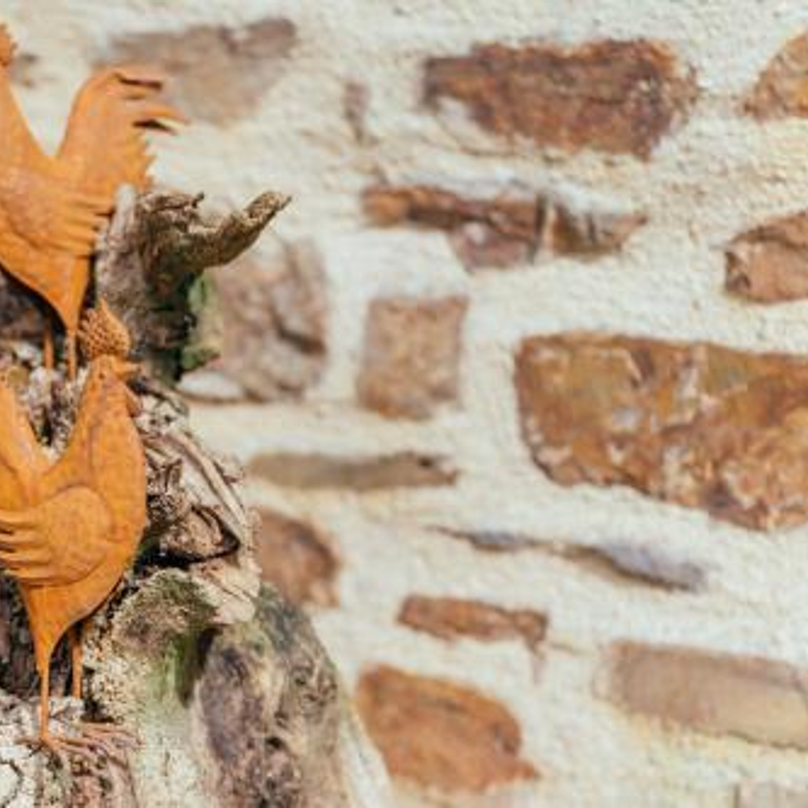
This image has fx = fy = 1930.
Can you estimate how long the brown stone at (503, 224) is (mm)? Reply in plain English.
The longest visible dimension of the brown stone at (503, 224) is 167 millimeters.

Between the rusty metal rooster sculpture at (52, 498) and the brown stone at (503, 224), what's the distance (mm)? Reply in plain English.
The segment joining the rusty metal rooster sculpture at (52, 498) and the brown stone at (503, 224) has a length of 445 millimeters.

